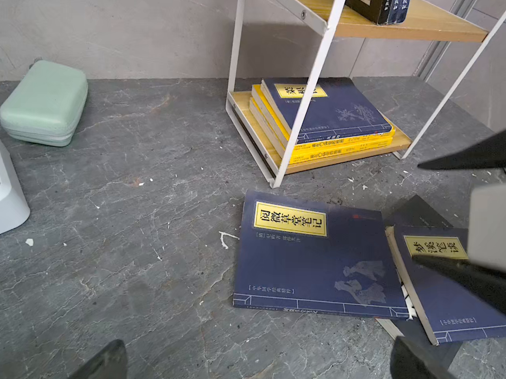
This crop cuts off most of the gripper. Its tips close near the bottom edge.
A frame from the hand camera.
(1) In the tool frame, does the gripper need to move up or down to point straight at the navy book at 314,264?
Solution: The gripper should go down.
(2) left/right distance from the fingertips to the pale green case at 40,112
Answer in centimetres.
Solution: 28.0 cm left, more or less.
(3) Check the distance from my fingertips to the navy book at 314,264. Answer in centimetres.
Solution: Around 22.8 cm to the navy book at 314,264.
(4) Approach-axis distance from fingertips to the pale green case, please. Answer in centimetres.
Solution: 30.0 cm forward.
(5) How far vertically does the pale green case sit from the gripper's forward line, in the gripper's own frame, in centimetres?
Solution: 3.6 cm up relative to the gripper axis.
